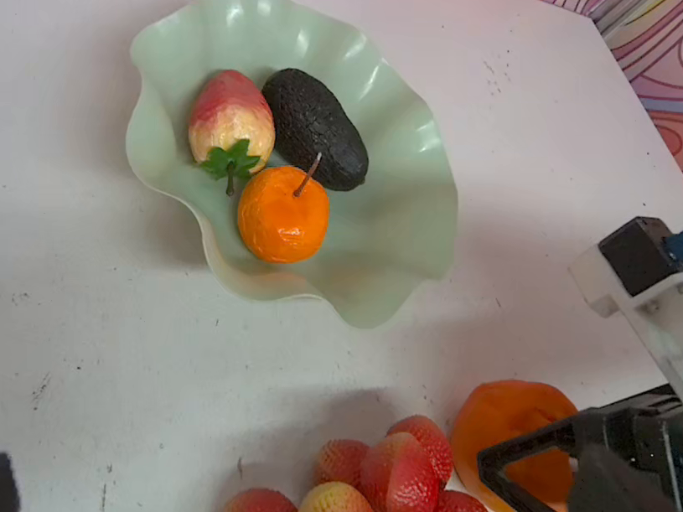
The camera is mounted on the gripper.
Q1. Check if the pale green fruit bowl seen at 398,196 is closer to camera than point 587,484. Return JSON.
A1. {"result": false}

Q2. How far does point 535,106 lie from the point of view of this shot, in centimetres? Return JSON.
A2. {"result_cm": 64.0}

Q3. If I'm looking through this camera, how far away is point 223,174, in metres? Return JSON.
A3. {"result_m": 0.348}

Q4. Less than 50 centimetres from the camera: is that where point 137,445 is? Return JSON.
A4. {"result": true}

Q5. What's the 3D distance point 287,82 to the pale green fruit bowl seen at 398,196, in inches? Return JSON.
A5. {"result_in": 4.4}

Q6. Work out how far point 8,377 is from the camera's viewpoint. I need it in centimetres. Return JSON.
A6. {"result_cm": 25.9}

